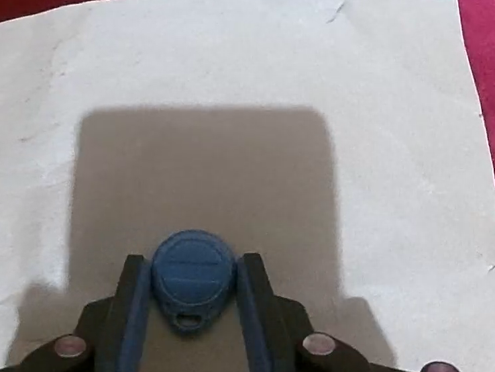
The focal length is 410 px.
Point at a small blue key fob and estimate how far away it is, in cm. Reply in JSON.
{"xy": [193, 278], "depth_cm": 11.5}
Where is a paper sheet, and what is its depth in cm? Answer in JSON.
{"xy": [202, 72], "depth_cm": 15.3}
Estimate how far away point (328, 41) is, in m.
0.15
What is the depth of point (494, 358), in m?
0.11
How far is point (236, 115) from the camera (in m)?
0.15
